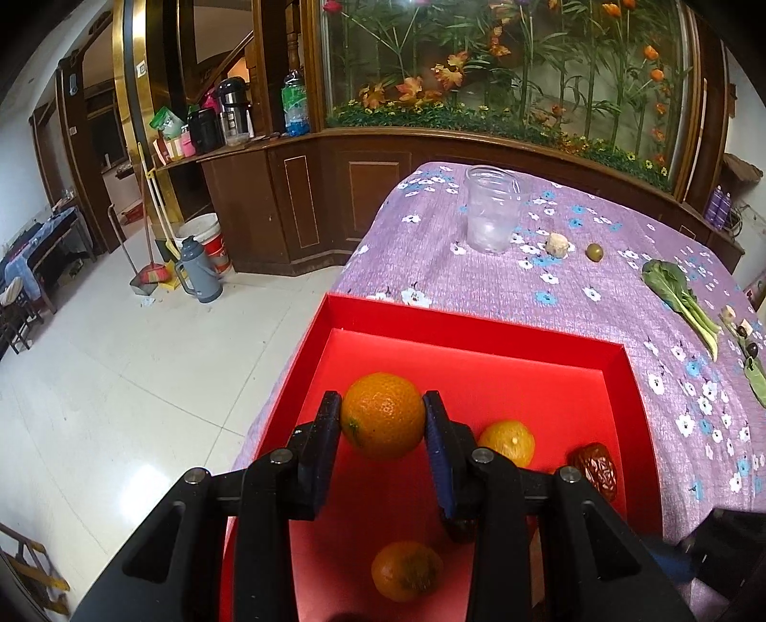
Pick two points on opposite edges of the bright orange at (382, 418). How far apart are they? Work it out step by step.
Actual size ≈ 3.4 cm
Opposite edges: (382, 372), (382, 459)
Apparent size = 459 - 372 = 87 px
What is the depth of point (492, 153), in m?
1.011
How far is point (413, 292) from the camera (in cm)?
26.4
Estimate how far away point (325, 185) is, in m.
1.292
